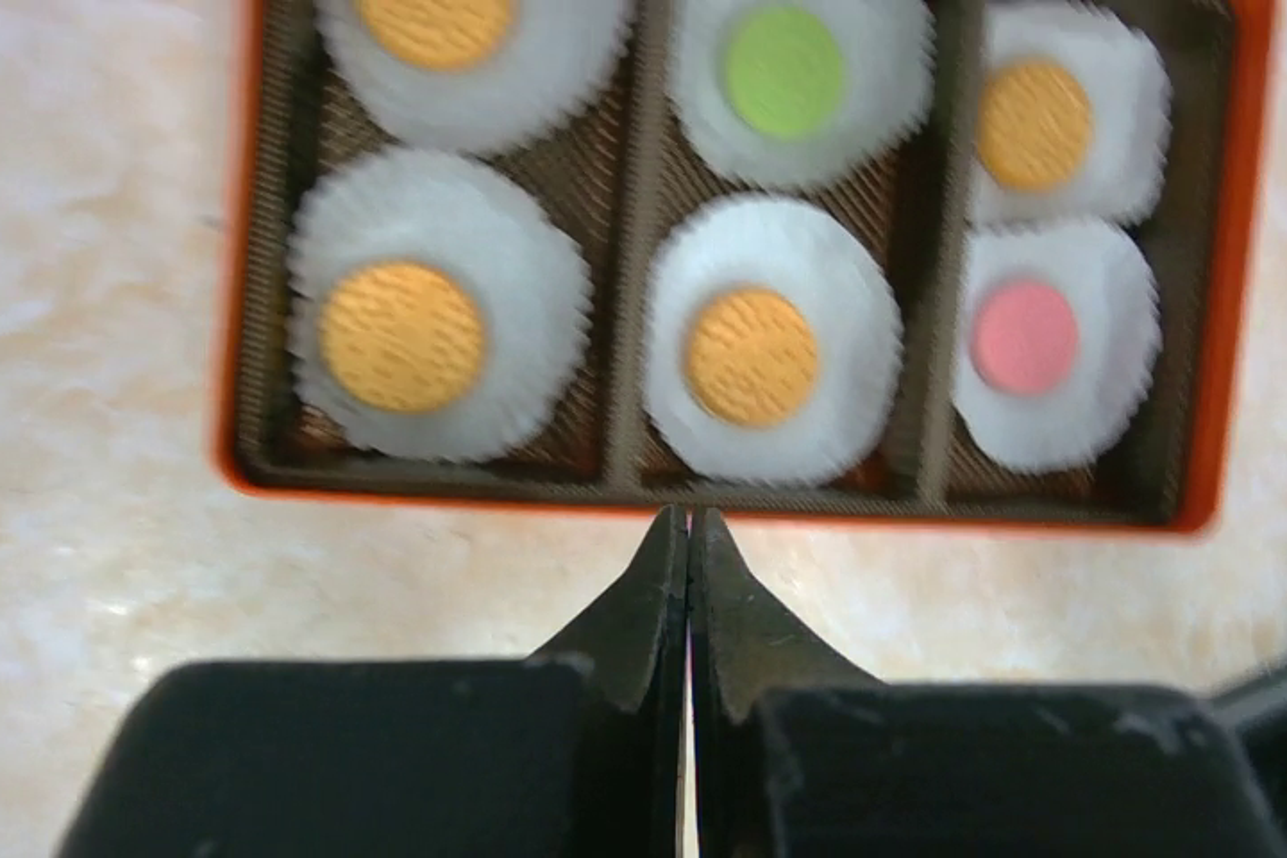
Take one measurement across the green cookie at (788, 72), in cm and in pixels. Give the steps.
Physical size: about 4.4 cm
Endpoints: (724, 72), (844, 72)
Size in pixels = 844 - 724 = 120 px
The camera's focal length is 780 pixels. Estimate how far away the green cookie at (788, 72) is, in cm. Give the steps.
Depth = focal length * physical size / size in pixels = 780 * 4.4 / 120 = 28.6 cm
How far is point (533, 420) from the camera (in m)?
0.251
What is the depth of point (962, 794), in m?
0.030
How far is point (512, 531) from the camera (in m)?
0.267
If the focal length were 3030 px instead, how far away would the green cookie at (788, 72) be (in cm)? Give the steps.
Depth = focal length * physical size / size in pixels = 3030 * 4.4 / 120 = 111.1 cm
